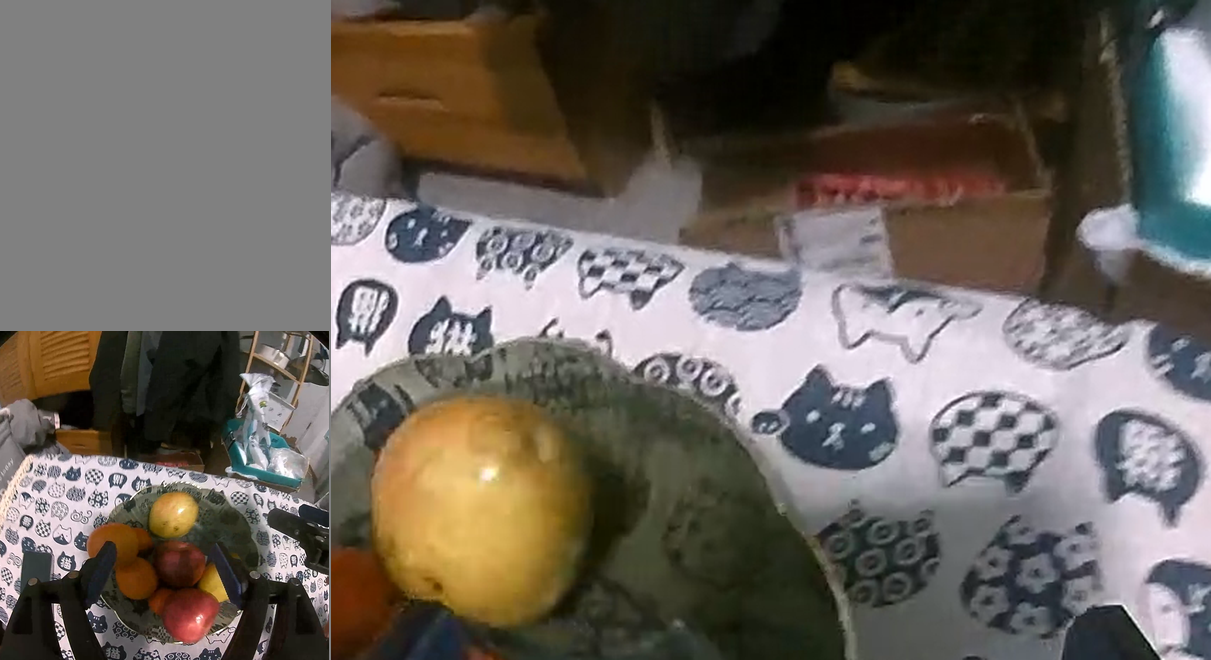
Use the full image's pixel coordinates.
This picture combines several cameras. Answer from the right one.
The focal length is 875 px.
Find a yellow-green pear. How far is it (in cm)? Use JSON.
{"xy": [478, 508], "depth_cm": 22.6}
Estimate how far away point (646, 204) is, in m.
0.83
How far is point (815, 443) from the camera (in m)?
0.29
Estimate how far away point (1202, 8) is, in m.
0.43
